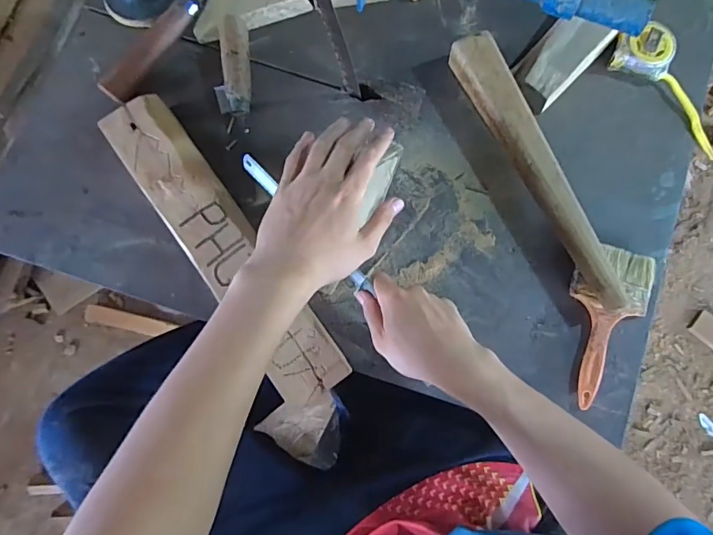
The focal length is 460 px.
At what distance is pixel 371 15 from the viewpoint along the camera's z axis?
1.963ft

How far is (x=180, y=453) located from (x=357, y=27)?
1.735 feet

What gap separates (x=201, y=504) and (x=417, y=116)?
0.462m

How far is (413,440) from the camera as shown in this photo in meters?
0.508

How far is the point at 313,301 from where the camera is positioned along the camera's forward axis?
534 millimetres

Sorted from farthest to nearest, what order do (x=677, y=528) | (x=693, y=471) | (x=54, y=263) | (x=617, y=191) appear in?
1. (x=693, y=471)
2. (x=54, y=263)
3. (x=617, y=191)
4. (x=677, y=528)

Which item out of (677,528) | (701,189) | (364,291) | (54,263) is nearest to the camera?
(677,528)

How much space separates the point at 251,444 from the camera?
532 mm

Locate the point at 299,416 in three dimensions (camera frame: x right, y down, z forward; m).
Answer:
(-0.141, 0.390, 1.219)

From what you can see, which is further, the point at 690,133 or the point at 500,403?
the point at 690,133

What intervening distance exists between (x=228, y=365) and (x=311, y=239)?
110mm

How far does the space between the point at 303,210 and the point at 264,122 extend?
0.253 metres

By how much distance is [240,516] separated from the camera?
505 millimetres

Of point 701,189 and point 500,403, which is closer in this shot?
point 500,403

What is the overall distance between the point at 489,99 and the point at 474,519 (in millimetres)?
462

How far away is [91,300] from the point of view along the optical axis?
1.311 meters

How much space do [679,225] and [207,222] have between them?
1363 mm

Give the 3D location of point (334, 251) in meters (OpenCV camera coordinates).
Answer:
(-0.015, -0.013, 0.370)

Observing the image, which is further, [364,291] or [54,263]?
[54,263]

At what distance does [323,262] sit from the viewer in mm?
365

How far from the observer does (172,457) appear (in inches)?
12.30

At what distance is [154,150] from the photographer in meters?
0.549

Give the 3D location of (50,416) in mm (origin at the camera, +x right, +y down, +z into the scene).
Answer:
(-300, 149, 498)
